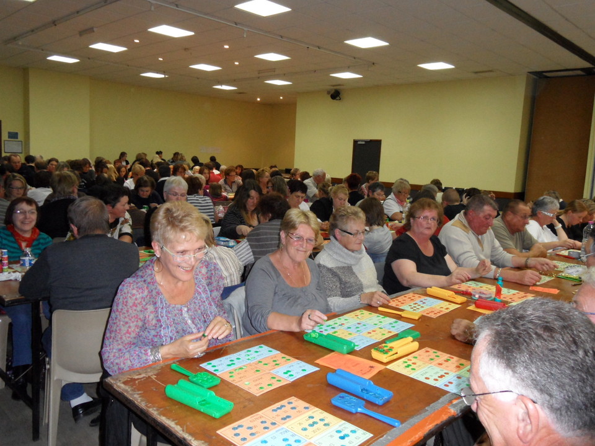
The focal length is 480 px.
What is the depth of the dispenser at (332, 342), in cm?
191.1
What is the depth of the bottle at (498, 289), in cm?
265.8
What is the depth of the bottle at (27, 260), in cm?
243.8
